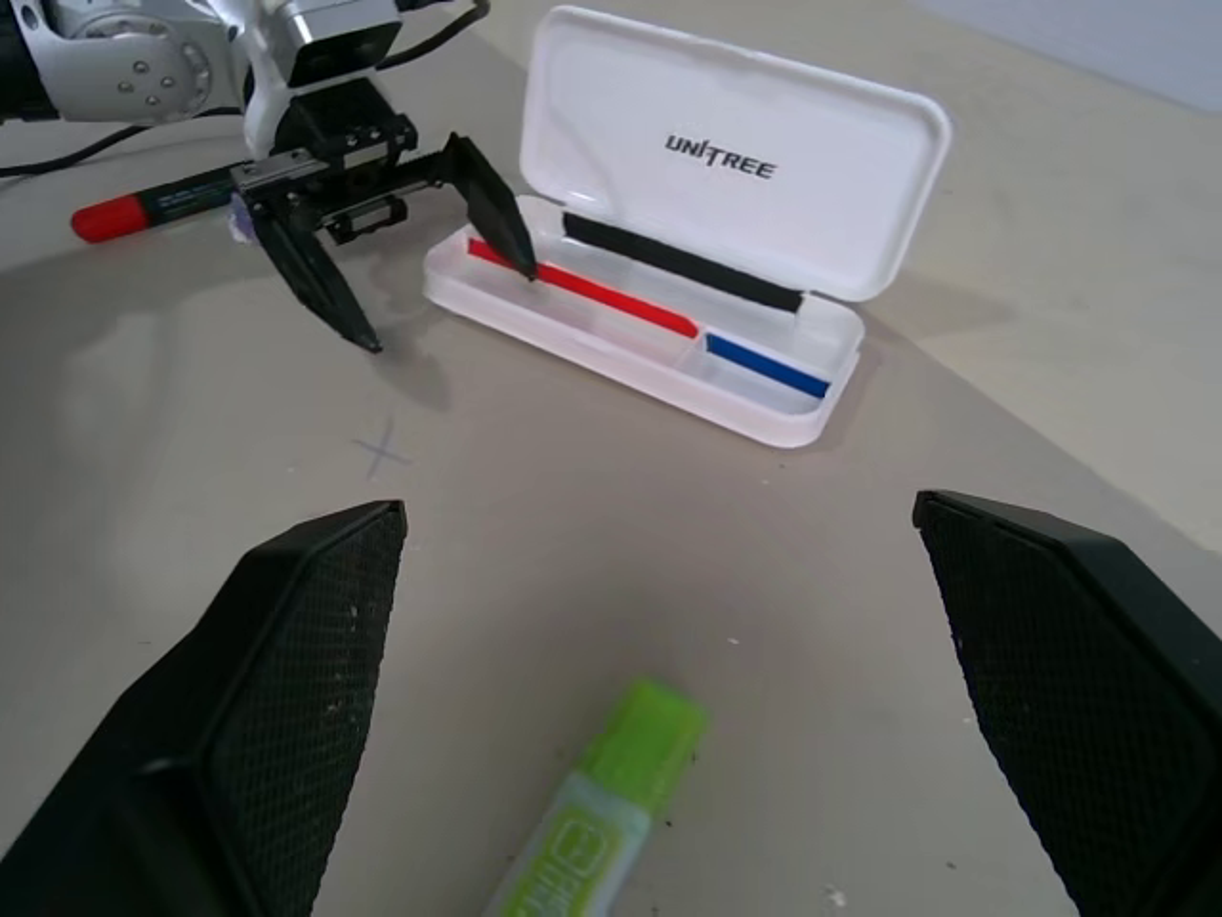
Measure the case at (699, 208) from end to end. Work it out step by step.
Real span ≈ 18.5 cm
Opposite edges: (523, 133), (885, 288)
Apparent span = √((885 − 523)² + (288 − 133)²) = 394 px
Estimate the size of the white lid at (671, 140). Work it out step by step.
Real span ≈ 18.5 cm
Opposite edges: (528, 101), (920, 209)
Apparent span = √((920 − 528)² + (209 − 101)²) = 407 px
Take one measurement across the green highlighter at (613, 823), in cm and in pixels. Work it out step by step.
Real span ≈ 2.5 cm
Opposite edges: (560, 791), (643, 842)
Apparent span = √((643 − 560)² + (842 − 791)²) = 97 px
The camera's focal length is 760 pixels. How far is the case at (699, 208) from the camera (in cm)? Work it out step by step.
Distance from the camera = focal length × real span / apparent span = 760 × 18.5 / 394 = 35.7 cm
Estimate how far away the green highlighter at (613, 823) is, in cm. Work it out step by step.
Distance from the camera = focal length × real span / apparent span = 760 × 2.5 / 97 = 19.6 cm
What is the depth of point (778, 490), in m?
0.282
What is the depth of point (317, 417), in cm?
29.9
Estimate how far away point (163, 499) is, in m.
0.269
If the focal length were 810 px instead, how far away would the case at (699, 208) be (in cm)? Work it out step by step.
Distance from the camera = focal length × real span / apparent span = 810 × 18.5 / 394 = 38.0 cm
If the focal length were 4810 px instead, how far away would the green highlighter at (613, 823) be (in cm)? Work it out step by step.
Distance from the camera = focal length × real span / apparent span = 4810 × 2.5 / 97 = 124.0 cm
